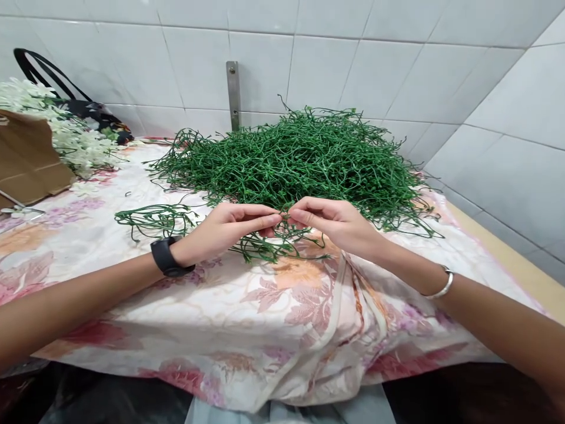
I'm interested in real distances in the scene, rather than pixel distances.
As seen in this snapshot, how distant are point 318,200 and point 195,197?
0.834ft

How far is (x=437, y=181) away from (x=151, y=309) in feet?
2.827

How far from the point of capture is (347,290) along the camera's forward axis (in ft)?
0.712

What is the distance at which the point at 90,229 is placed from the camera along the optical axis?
0.260 metres

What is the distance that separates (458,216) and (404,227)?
0.144 meters

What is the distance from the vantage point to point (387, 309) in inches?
7.99

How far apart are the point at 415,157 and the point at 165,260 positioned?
2.745 feet

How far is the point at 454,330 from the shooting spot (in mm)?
205

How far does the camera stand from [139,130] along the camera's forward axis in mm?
579

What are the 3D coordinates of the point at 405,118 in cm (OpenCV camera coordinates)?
(36.7, -37.1, 57.0)

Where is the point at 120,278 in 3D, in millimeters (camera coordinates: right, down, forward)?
(-143, 78, 157)

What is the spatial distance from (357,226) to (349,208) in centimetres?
2.5

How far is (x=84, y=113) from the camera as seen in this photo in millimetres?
428

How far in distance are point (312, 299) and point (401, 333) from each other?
3.95 inches

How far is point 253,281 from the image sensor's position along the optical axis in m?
0.215

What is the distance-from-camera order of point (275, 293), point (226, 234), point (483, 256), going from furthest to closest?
point (483, 256) > point (275, 293) > point (226, 234)

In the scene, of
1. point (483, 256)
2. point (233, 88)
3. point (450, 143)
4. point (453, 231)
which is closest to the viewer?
point (483, 256)

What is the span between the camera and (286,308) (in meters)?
0.196

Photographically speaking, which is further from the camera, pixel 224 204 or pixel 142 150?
pixel 142 150

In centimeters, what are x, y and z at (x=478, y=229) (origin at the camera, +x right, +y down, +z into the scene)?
(34.0, 4.0, 34.5)

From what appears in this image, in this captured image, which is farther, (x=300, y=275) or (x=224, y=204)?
(x=300, y=275)

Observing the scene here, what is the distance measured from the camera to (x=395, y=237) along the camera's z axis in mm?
300

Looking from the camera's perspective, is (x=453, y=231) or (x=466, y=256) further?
(x=453, y=231)
